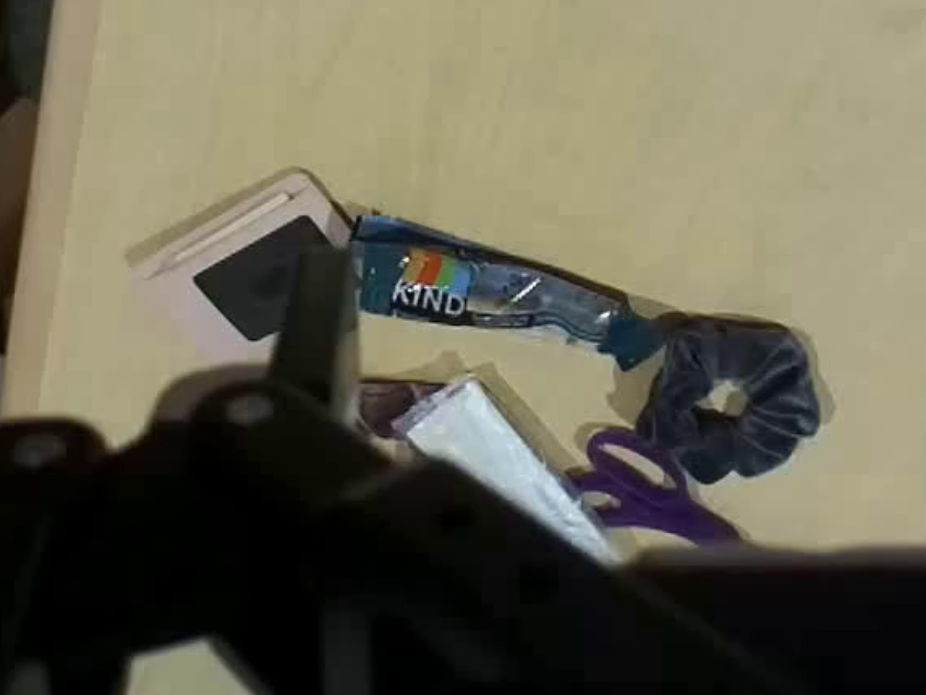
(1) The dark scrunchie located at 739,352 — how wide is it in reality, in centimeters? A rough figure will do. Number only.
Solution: 9
